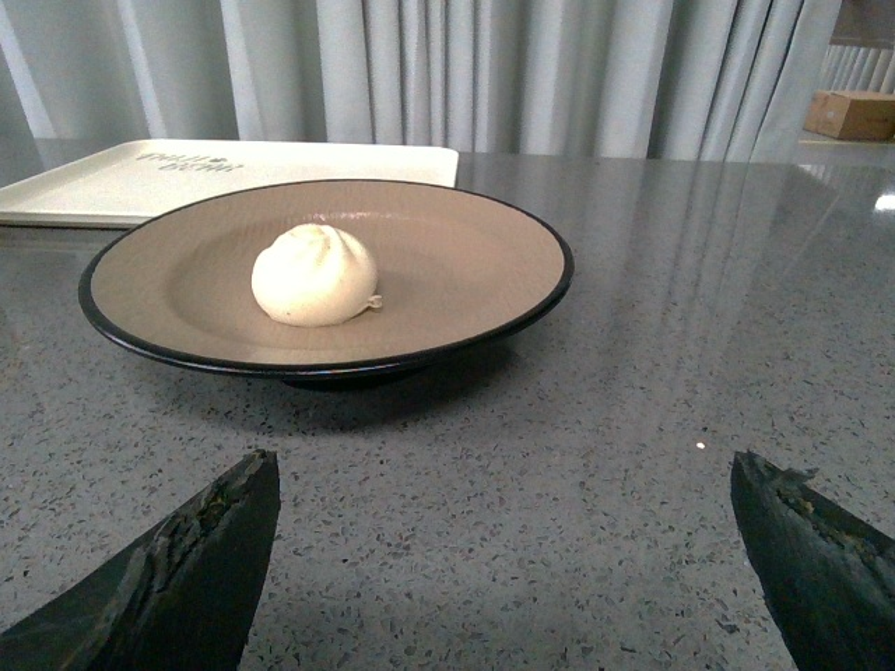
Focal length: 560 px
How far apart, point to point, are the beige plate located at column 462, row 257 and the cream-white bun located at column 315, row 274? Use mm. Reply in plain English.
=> approx 100 mm
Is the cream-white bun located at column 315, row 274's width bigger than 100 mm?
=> nope
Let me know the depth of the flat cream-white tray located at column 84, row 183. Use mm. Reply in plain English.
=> The flat cream-white tray located at column 84, row 183 sits about 538 mm away.
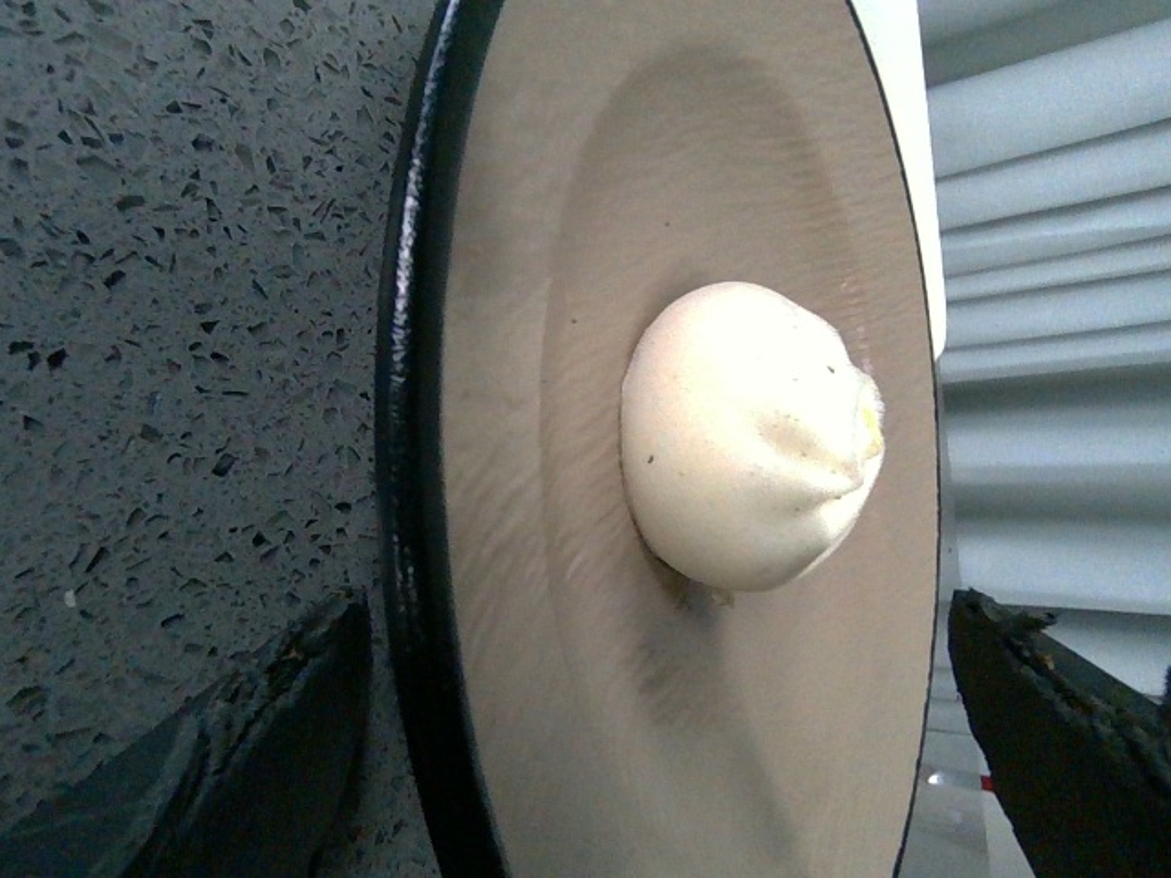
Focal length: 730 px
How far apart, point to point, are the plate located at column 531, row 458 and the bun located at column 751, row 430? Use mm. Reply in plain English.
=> approx 44 mm
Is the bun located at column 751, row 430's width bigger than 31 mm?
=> yep
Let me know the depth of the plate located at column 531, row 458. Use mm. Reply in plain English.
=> The plate located at column 531, row 458 sits about 82 mm away.
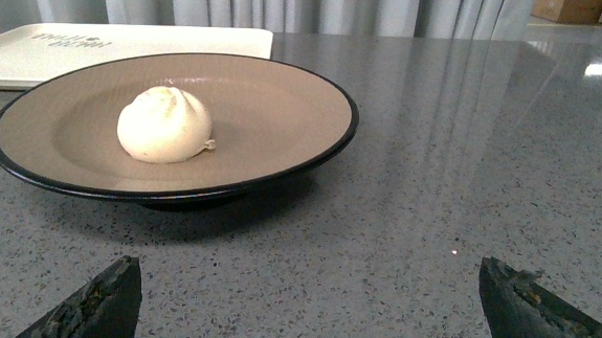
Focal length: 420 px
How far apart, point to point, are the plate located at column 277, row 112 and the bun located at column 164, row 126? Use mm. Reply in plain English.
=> approx 100 mm
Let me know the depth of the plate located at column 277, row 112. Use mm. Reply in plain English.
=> The plate located at column 277, row 112 sits about 308 mm away.
